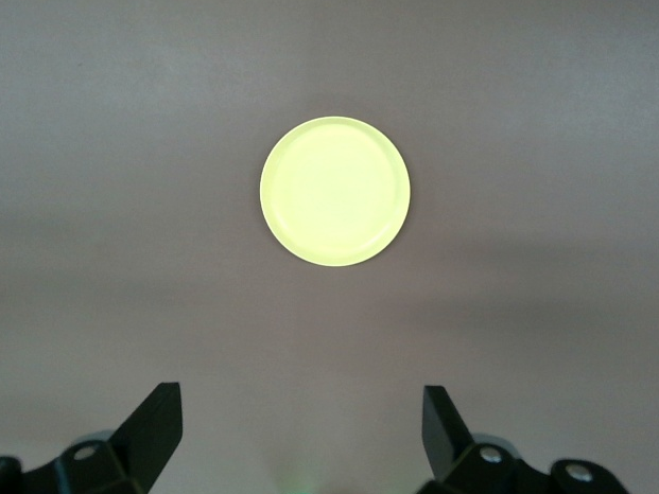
estimated 3D distance, the spot at pixel x=134, y=32 to the spot at pixel x=226, y=193 = 220 mm
dist the spot at pixel x=558, y=463 to the spot at pixel x=294, y=74 = 484 mm
distance the spot at pixel x=530, y=75 to the spot at pixel x=124, y=131 = 503 mm
camera-to-spot at pixel x=134, y=32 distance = 493 mm
depth separation the spot at pixel x=558, y=463 to the spot at pixel x=530, y=75 = 381 mm
the spot at pixel x=226, y=193 z distance from camera = 533 mm
